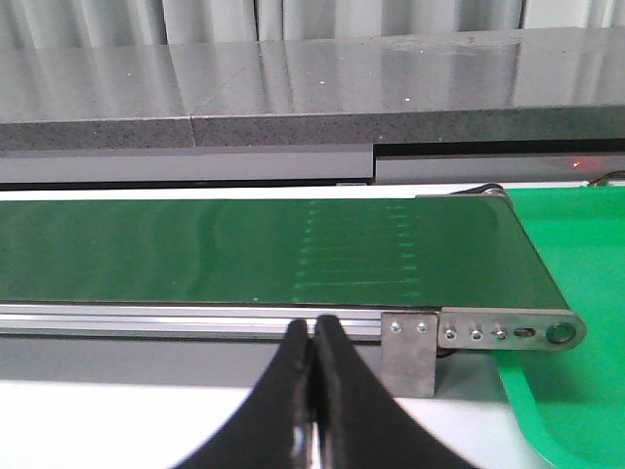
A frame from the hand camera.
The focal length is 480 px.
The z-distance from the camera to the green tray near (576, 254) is 440 millimetres.
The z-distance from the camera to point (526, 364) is 326 millimetres.
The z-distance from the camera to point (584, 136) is 540 millimetres.
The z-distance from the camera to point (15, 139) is 601 millimetres.
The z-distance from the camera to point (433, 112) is 543 millimetres.
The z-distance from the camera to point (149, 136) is 584 millimetres.
